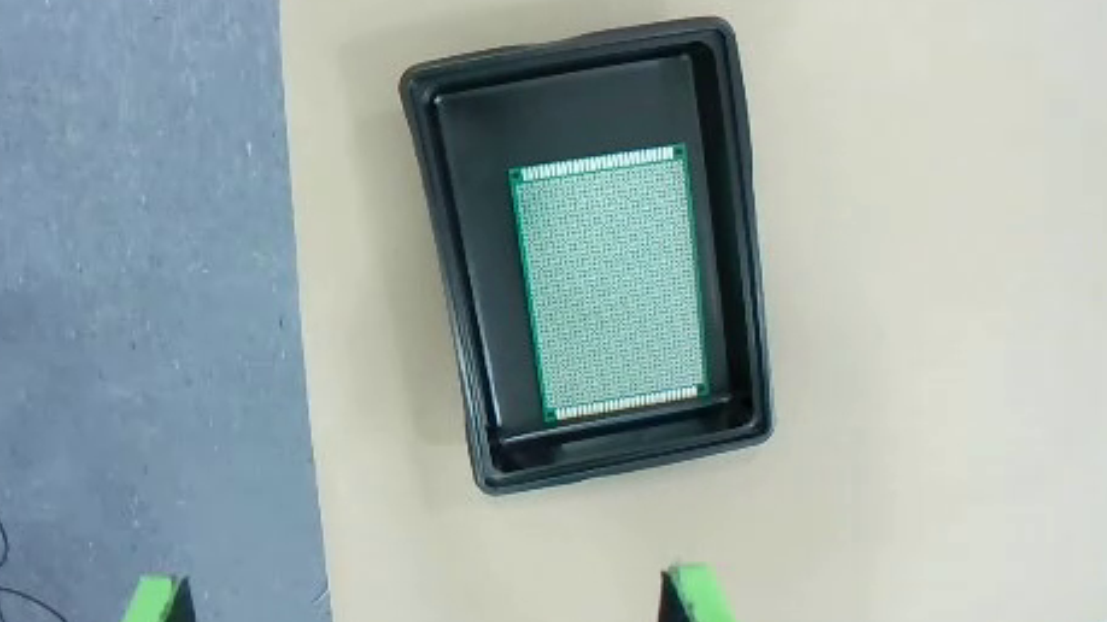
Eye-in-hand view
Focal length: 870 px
<question>Please tell me how long the flat BCB is. [cm] No need to be exact.</question>
<answer>12 centimeters</answer>
<question>How far should the jaws open to grab the flat BCB? [cm] No need to be exact.</question>
<answer>8 centimeters</answer>
<question>Give me the depth of the flat BCB. [cm] No need to be exact.</question>
<answer>39 centimeters</answer>
